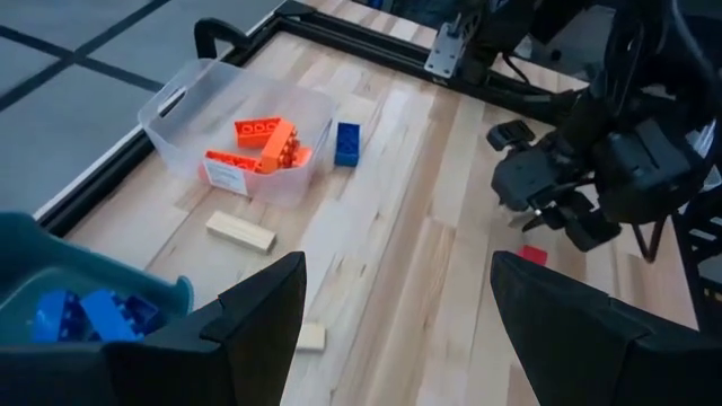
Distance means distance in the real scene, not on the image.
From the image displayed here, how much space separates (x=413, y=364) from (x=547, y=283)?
12.76 inches

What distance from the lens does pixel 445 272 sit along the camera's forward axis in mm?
441

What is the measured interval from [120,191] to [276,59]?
13.47 inches

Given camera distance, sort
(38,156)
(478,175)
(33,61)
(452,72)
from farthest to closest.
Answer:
1. (33,61)
2. (38,156)
3. (452,72)
4. (478,175)

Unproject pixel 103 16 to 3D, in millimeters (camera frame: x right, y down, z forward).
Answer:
(-1474, -1074, 2038)

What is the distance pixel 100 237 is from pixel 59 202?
0.192 feet

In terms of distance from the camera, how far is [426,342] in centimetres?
38.7

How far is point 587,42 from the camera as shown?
2821mm

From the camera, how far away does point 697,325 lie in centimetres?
45.5

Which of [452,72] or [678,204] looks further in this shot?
[452,72]

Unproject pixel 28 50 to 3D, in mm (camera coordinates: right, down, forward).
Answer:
(-1653, -771, 1783)

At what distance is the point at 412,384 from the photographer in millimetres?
360

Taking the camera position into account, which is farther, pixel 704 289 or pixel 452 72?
pixel 452 72

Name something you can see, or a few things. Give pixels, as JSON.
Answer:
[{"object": "clear tub", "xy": [185, 96]}]

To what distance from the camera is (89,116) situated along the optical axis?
1.60 m

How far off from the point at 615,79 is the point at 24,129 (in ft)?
6.68

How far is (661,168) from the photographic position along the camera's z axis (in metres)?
0.28

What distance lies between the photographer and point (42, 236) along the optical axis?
331mm
